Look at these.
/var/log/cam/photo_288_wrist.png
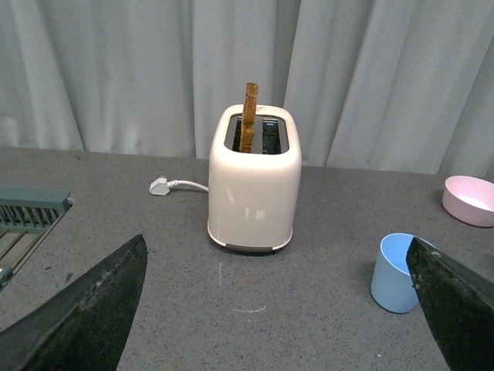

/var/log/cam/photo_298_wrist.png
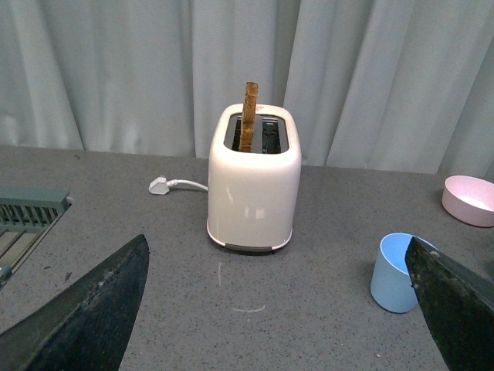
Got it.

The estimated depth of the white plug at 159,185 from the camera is 583 mm.
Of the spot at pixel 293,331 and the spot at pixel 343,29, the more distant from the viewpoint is the spot at pixel 343,29.
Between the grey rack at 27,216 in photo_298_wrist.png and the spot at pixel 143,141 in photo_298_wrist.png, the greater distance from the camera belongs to the spot at pixel 143,141 in photo_298_wrist.png.
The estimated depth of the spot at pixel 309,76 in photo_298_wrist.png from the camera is 598 mm.
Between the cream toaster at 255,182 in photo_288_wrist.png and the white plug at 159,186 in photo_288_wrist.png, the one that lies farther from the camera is the white plug.
